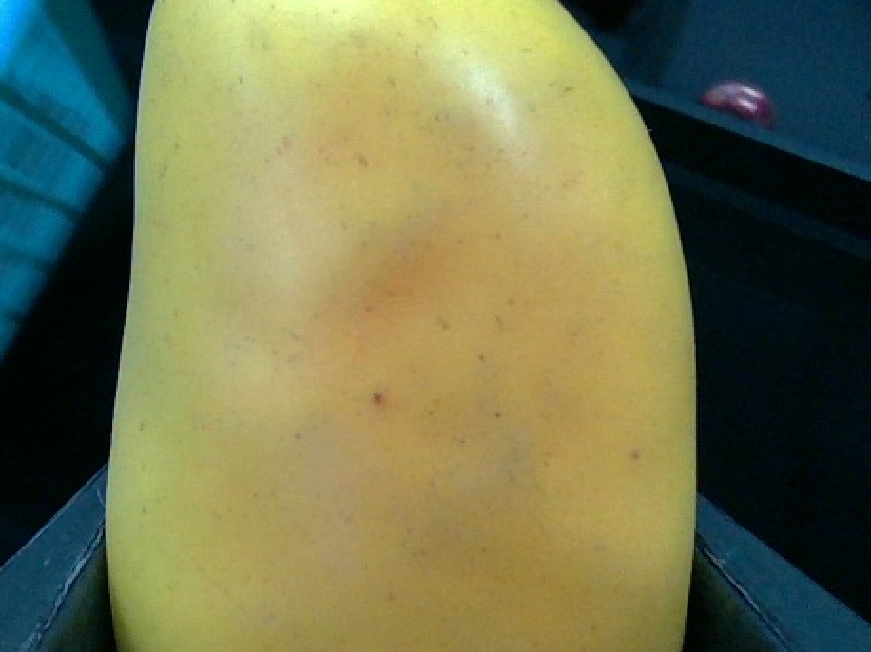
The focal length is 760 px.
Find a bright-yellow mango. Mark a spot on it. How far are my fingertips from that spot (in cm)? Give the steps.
Where the fingertips would meet: at (383, 475), depth ≈ 10.0 cm
Bright-yellow mango: at (400, 354), depth ≈ 6.2 cm
Forward = object depth - fingertip depth = 6.2 - 10.0 = -3.8 cm
Right of the fingertips ≈ -0.2 cm
Down from the fingertips ≈ -1.8 cm
Straight-line distance = √(forward² + right² + down²) = √((-3.8)² + (-0.2)² + (-1.8)²) = 4.2 cm
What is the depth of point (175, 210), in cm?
6.8
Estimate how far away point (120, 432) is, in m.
0.074
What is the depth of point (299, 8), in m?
0.065
